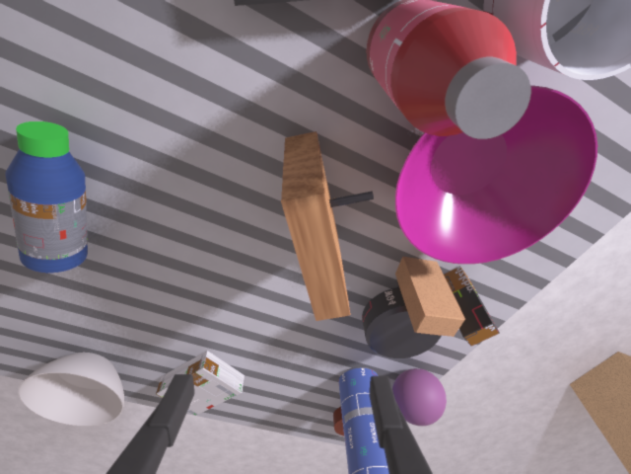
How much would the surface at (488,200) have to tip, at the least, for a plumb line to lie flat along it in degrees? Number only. 47
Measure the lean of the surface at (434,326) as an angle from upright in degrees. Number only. 90
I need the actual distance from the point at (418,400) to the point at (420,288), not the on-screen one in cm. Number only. 17.7
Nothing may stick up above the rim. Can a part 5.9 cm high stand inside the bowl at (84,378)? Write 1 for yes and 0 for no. 0
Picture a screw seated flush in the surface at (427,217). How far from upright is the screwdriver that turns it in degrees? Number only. 48
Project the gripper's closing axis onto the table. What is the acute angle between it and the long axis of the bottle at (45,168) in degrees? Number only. 73
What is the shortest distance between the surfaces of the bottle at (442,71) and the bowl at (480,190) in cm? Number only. 0.5
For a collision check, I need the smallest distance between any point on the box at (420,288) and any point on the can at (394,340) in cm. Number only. 1.3
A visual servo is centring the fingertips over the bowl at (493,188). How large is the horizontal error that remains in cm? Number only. 15.1
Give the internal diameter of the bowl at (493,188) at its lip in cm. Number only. 14.3
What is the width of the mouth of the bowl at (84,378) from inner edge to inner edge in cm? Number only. 10.7
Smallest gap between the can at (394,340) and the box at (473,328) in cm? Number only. 1.5
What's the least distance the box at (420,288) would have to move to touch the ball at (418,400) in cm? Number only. 13.8
